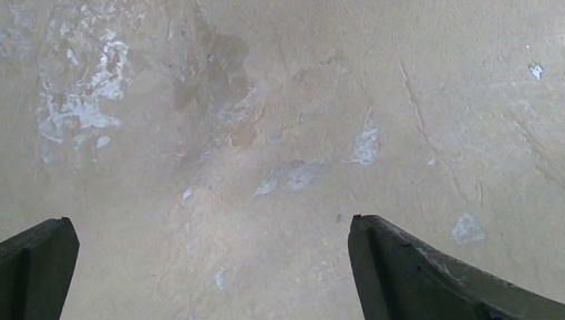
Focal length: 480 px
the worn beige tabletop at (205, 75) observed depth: 23.6 cm
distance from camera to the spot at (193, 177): 25.0 cm
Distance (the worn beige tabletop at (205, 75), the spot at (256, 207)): 7.4 cm
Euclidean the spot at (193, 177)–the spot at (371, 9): 12.3 cm
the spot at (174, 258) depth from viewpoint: 26.1 cm
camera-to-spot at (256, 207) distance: 25.4 cm
